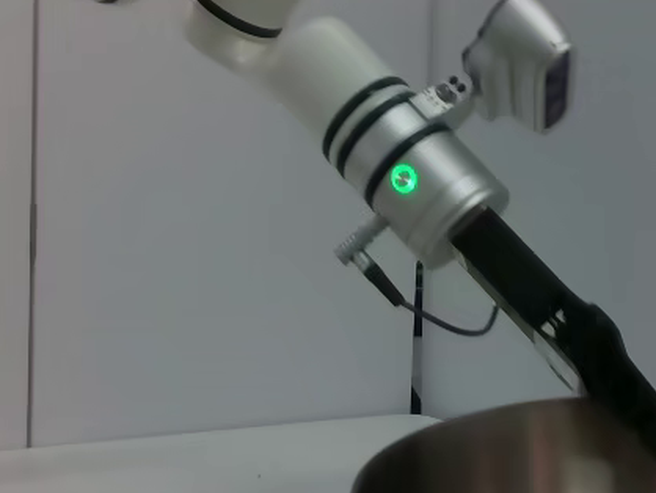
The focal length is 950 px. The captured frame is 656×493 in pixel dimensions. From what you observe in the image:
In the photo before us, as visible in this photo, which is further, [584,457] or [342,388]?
[342,388]

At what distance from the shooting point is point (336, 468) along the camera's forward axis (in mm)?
768

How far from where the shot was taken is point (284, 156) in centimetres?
93.4

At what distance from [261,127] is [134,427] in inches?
11.92

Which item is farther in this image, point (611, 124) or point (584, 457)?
point (611, 124)

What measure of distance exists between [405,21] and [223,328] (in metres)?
0.37

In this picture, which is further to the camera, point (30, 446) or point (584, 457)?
point (30, 446)

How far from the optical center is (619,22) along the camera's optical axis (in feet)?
2.56

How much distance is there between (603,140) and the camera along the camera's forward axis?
0.79 meters

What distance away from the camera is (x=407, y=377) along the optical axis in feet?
3.34

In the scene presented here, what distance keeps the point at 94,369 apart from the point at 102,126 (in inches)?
8.36

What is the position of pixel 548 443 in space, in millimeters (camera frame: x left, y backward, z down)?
(-104, -442, 93)

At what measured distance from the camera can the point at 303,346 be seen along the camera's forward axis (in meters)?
0.95

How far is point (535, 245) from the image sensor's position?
0.87 m

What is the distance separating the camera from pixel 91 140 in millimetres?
842

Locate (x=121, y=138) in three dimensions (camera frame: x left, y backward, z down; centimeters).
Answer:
(18.0, -85.5, -9.4)

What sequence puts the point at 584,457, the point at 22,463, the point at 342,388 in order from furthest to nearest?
1. the point at 342,388
2. the point at 22,463
3. the point at 584,457

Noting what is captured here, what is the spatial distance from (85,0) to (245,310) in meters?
0.31

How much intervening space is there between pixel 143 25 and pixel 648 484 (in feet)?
2.00

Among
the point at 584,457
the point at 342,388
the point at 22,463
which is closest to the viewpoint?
the point at 584,457

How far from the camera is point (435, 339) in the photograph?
1.01 metres

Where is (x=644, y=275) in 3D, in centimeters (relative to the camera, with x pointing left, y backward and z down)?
(-25.5, -75.3, 2.3)

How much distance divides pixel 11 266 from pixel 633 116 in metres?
0.53
